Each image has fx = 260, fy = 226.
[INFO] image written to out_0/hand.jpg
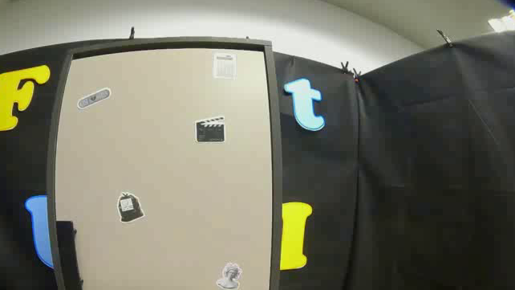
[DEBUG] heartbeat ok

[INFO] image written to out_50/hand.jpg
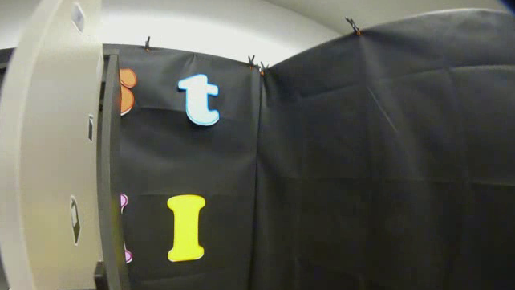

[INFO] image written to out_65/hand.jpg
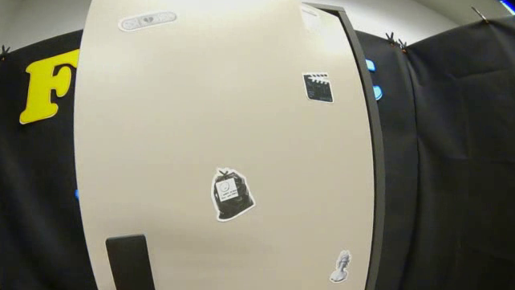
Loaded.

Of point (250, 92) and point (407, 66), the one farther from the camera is point (407, 66).
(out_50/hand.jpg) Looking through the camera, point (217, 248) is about 1074 mm away.
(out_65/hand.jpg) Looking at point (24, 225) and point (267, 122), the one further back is point (24, 225).
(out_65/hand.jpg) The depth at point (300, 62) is 352 mm.
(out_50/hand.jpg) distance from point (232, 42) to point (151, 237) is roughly 1246 mm
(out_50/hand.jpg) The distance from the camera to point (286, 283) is 978 mm.
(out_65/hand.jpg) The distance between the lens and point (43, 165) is 687 mm.
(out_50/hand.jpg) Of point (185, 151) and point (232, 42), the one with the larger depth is point (232, 42).
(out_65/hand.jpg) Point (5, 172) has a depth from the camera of 630 mm.
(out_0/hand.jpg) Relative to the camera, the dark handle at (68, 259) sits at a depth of 300 mm.
